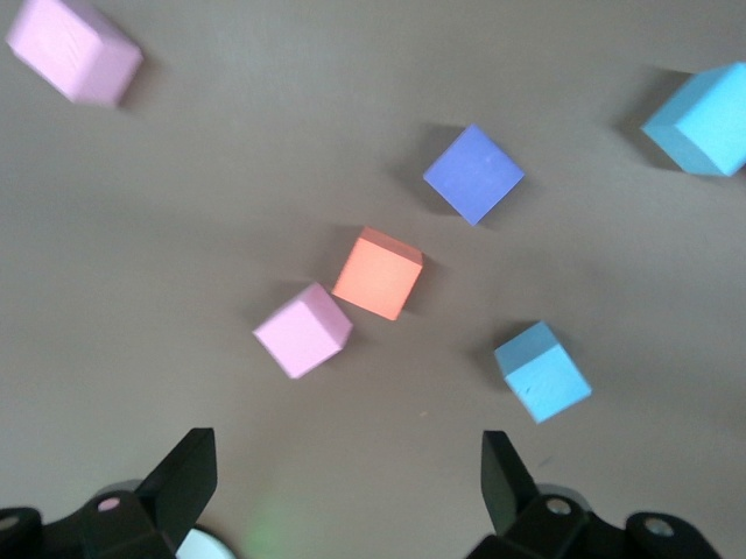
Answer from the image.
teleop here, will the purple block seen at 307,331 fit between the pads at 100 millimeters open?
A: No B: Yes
B
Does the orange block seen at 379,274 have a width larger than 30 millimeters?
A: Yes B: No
A
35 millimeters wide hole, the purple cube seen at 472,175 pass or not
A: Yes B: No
B
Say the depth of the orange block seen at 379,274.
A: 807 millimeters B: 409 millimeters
B
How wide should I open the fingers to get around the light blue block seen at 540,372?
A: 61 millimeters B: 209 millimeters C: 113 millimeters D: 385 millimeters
A
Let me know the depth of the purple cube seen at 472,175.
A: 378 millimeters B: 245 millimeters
A
